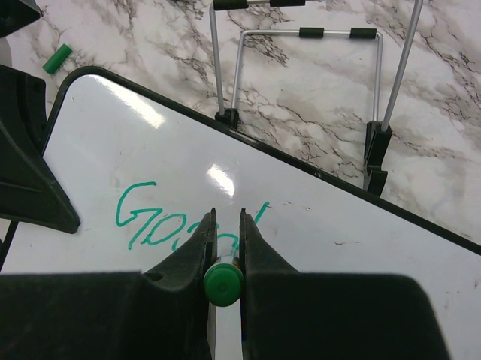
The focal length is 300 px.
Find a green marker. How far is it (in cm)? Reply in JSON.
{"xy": [222, 277], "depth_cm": 7.6}
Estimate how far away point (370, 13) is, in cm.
32.0
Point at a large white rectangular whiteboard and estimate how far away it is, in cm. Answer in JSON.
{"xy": [140, 164], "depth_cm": 20.4}
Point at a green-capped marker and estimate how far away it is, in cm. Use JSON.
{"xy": [57, 59], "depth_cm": 36.6}
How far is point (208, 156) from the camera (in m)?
0.20
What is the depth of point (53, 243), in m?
0.22
